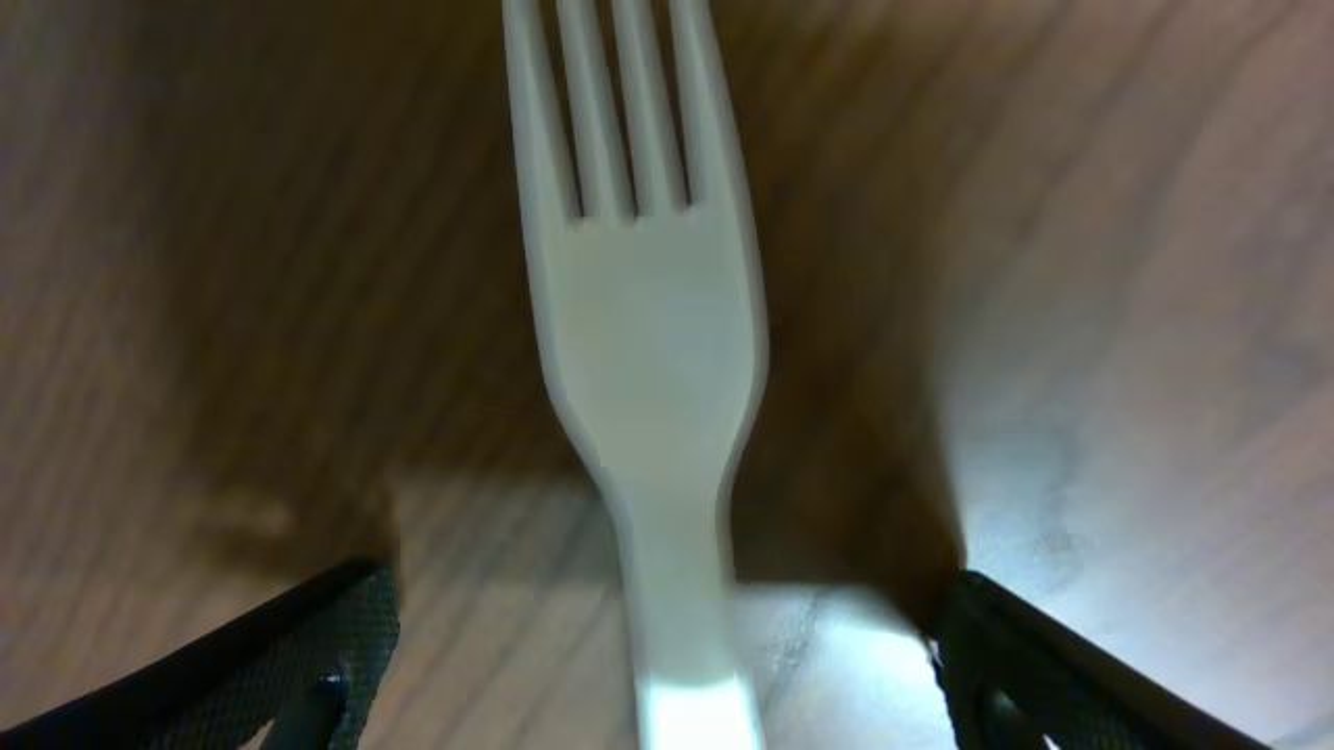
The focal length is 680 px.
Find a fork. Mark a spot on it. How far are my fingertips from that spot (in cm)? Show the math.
Where the fingertips would meet: pixel (659, 620), depth ≈ 9.5 cm
Fork: pixel (640, 263), depth ≈ 8.1 cm
Ahead = object depth - fingertip depth = 8.1 - 9.5 = -1.4 cm
Right of the fingertips ≈ -0.2 cm
Down from the fingertips ≈ -4.8 cm
Total distance = √(ahead² + right² + down²) = √((-1.4)² + (-0.2)² + (-4.8)²) = 5.0 cm
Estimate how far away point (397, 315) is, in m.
0.086
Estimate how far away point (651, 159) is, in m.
0.078
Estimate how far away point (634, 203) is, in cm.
8.0
